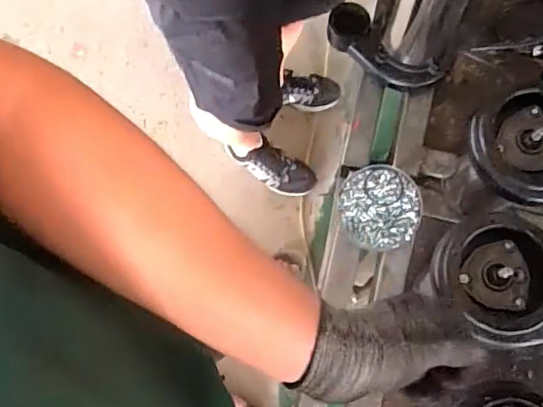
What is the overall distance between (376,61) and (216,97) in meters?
0.337

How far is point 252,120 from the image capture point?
39.26 inches

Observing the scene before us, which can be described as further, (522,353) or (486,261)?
(522,353)

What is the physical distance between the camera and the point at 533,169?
1.688 feet

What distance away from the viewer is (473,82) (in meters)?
0.727

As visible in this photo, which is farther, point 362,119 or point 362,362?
point 362,119

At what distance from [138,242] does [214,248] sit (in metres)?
0.045

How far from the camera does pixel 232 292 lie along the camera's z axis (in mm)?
331

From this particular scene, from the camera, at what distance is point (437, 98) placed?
0.736 m

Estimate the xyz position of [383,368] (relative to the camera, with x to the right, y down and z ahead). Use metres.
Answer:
(0.075, 0.111, 0.343)

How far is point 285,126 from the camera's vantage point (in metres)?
1.581

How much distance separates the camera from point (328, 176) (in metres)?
1.518

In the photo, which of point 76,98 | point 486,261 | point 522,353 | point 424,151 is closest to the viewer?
point 76,98

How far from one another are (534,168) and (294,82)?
1093mm

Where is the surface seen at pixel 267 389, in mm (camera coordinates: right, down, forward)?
(-9, 501, 1388)

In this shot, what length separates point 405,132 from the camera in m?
0.704

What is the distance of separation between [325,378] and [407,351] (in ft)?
0.192

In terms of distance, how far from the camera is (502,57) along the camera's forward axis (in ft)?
2.339

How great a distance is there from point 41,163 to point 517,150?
0.431 metres

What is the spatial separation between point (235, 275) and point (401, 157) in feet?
1.412

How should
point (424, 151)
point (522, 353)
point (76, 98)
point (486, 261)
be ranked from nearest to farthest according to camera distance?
point (76, 98), point (486, 261), point (522, 353), point (424, 151)

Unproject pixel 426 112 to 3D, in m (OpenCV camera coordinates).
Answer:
(0.206, -0.118, 0.703)

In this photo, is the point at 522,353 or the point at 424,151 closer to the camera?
the point at 522,353
